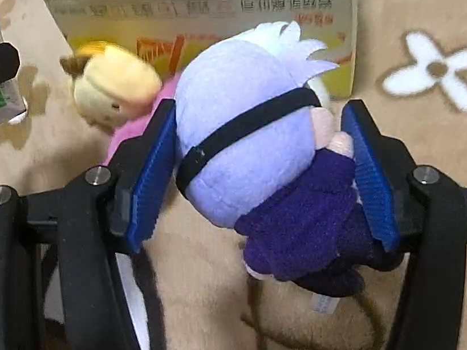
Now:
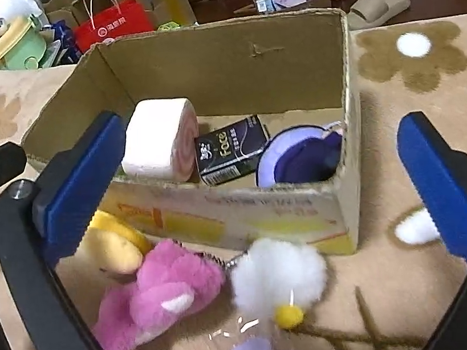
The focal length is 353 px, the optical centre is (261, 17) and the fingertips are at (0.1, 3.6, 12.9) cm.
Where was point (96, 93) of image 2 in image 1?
out of view
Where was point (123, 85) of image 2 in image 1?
out of view
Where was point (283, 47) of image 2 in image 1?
out of view
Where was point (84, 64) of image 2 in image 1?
out of view
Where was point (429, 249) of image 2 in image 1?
[412, 101]
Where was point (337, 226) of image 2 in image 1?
[345, 44]
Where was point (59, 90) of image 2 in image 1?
out of view
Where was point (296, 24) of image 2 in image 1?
out of view
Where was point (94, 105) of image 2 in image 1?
out of view
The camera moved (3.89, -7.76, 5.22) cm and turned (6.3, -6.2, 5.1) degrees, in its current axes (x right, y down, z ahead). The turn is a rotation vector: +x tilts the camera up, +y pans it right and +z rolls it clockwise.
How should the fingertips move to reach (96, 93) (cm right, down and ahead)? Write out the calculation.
Same point in image 1: out of view, so can't triangulate
Depth ≈ 31.2 cm
Right of the camera ≈ -16.1 cm
Down from the camera ≈ 7.4 cm
Offset = (right, down, depth) - fingertips = (-16.1, 7.4, 31.2) - (0.1, 3.6, 12.9) = (-16.2, 3.8, 18.3) cm
Between the fingers? no
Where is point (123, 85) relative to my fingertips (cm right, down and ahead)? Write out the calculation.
Same point in image 1: out of view, so can't triangulate
Depth ≈ 34.8 cm
Right of the camera ≈ -14.6 cm
Down from the camera ≈ 7.2 cm
Offset = (right, down, depth) - fingertips = (-14.6, 7.2, 34.8) - (0.1, 3.6, 12.9) = (-14.7, 3.6, 21.9) cm
Between the fingers? no
